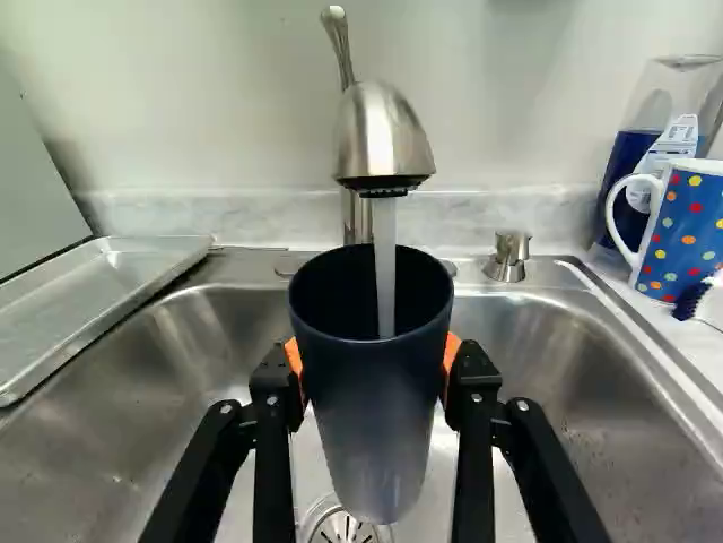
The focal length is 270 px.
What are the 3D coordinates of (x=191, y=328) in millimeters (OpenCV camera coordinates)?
(-251, 63, 375)

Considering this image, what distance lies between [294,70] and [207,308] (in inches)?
13.74

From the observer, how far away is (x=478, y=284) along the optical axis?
349 mm

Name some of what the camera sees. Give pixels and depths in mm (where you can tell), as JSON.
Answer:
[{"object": "sink", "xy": [543, 372], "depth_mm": 333}, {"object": "faucet", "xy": [381, 137]}]

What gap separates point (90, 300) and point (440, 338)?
0.467 metres

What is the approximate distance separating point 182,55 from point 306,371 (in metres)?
0.491

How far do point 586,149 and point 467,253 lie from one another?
21.6 centimetres

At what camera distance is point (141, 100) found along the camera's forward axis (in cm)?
39.8

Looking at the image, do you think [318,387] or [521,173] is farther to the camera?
[521,173]

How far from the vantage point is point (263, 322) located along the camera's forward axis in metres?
0.389

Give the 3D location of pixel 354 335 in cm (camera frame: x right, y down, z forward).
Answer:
(-1.1, 3.4, 17.8)

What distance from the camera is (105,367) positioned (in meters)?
0.285

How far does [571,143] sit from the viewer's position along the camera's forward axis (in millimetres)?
373

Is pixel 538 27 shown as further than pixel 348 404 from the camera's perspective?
Yes

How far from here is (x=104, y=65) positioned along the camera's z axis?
0.376 m

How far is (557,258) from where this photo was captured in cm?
39.8

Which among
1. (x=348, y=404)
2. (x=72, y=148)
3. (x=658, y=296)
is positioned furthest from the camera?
(x=72, y=148)

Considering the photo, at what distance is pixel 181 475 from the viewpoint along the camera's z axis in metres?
0.093
